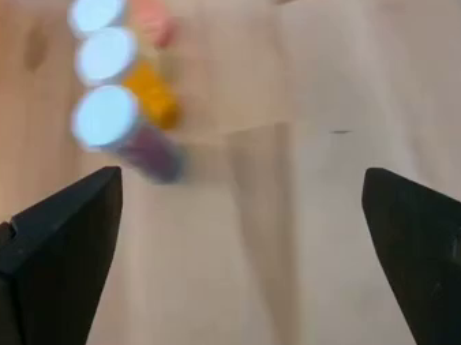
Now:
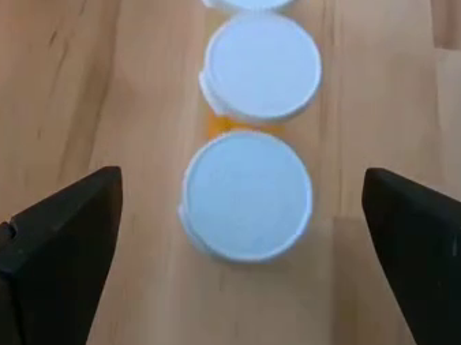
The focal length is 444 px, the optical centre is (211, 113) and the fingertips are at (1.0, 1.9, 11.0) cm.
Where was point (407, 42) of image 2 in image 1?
[256, 10]
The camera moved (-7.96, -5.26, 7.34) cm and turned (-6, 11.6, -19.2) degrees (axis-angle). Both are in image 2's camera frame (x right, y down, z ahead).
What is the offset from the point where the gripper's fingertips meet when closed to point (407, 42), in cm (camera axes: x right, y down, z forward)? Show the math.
Match in image 1: (256, 10)
Lens distortion: small
Without the rotation = (256, 10) rotated by (6, -11.6, 19.2) degrees = (207, -33)
Shift in x = 207 − 407 = -200 px
Pixels from centre = 207 − 211 = -4 px
Depth = (focal length × move right − pixels from centre × move ahead) ÷ shift = (444 × (-7.96) − (-4) × 7.34) ÷ (-200) = (-3534.24 − (-29.36)) ÷ (-200) = -3504.88 ÷ (-200) = 17.5 cm
Right of the camera = (x − centre x) × depth ÷ focal length = (407 − 211) × 17.5 ÷ 444 = 7.7 cm
Down from the camera = (y − centre y) × depth ÷ focal length = (42 − 113) × 17.5 ÷ 444 = -2.8 cm
Offset = (right, down, depth) − fingertips = (7.7, -2.8, 17.5) − (1.0, 1.9, 11.0) = (6.7, -4.7, 6.5) cm
Would closing now pinch that exact spot? no
